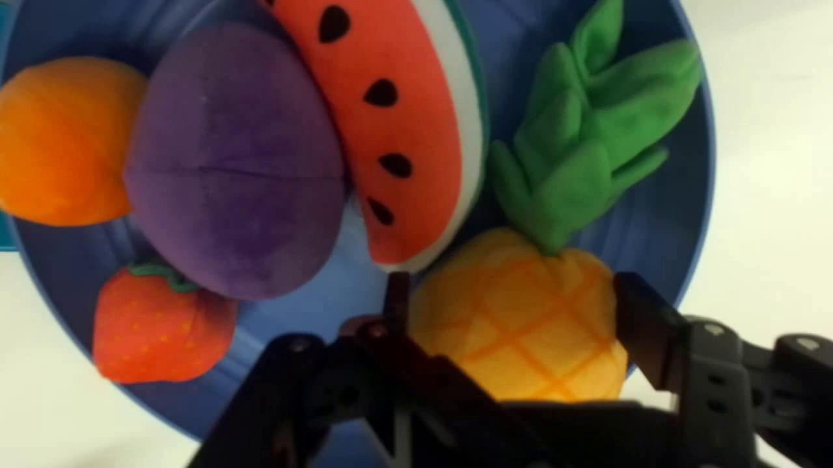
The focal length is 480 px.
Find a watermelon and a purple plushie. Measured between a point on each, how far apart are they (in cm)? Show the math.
Watermelon: at (386, 49), depth ≈ 13.0 cm
Purple plushie: at (235, 168), depth ≈ 13.2 cm
Difference in the image plane ≈ 5.2 cm
Depth difference = 13.2 - 13.0 = 0.2 cm
Distance = sqrt(difference in the image plane^2 + depth difference^2) = sqrt(5.2^2 + 0.2^2) = 5.2 cm
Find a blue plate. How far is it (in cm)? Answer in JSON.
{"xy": [646, 238], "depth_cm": 19.2}
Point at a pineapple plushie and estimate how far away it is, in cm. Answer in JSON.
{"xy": [513, 306], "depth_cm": 14.6}
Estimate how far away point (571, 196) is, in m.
0.145
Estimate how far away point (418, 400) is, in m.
0.090
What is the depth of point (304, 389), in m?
0.100
